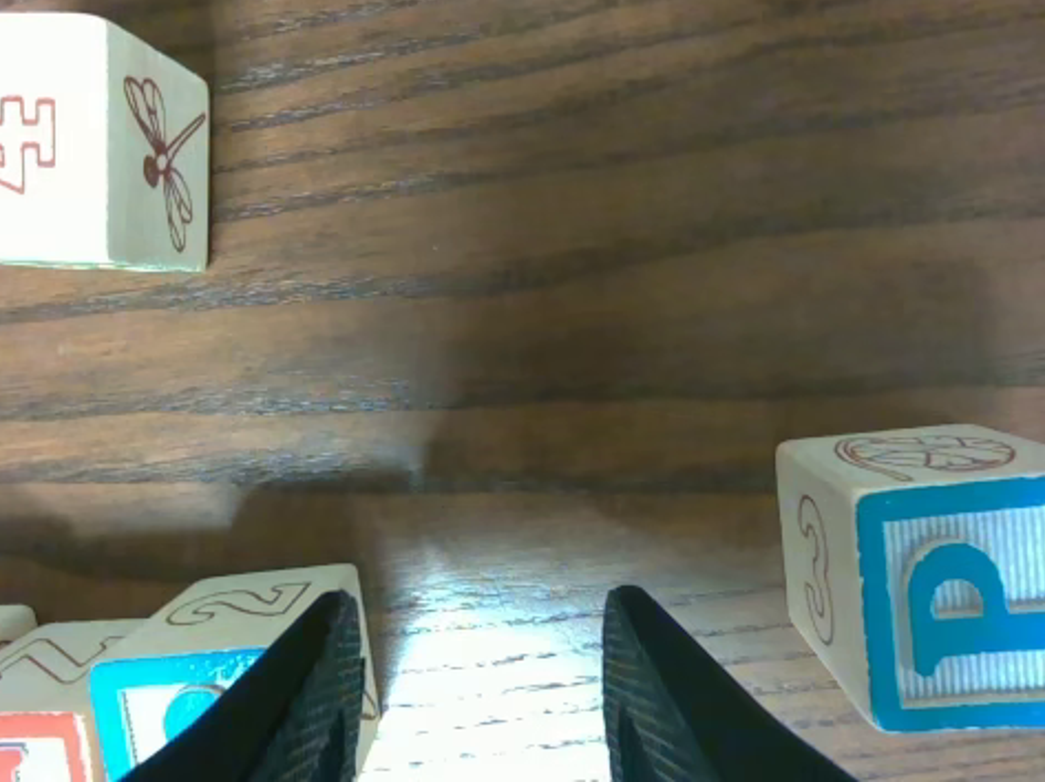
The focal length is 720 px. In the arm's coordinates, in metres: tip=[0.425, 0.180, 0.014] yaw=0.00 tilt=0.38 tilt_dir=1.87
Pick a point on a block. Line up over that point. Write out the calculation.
Block: at (962, 546)
Spot straight below the gripper: (490, 581)
Offset right in the image: about 0.057 m
Offset up in the image: about 0.017 m
Image right, in the arm's axes = (cos(yaw), sin(yaw)) = (cos(0.00), sin(0.00)) = (1.000, 0.000)
Image up, in the arm's axes = (-sin(yaw), cos(yaw)) = (0.000, 1.000)
Move = offset right * image right + offset up * image up = 0.057 * (1.000, 0.000) + 0.017 * (0.000, 1.000) = (0.057, 0.017) m
Target = tip + move = (0.425, 0.180) + (0.057, 0.017) = (0.482, 0.197) m
Length of the move = sqrt(0.057^2 + 0.017^2) = 0.059 m
Already lined up (within 0.02 m)? 0.059 >= 0.02, so no
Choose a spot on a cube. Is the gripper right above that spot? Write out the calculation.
Cube: at (193, 650)
Spot straight below the gripper: (490, 581)
Offset right in the image: about -0.037 m
Offset up in the image: about -0.002 m
Image right, in the arm's axes = (cos(yaw), sin(yaw)) = (cos(0.00), sin(0.00)) = (1.000, 0.000)
Image up, in the arm's axes = (-sin(yaw), cos(yaw)) = (0.000, 1.000)
Move = offset right * image right + offset up * image up = -0.037 * (1.000, 0.000) + (-0.002) * (0.000, 1.000) = (-0.037, -0.002) m
Target = tip + move = (0.425, 0.180) + (-0.037, -0.002) = (0.388, 0.178) m
Length of the move = sqrt((-0.037)^2 + (-0.002)^2) = 0.037 m
Lined up (within 0.02 m)? 0.037 >= 0.02, so no
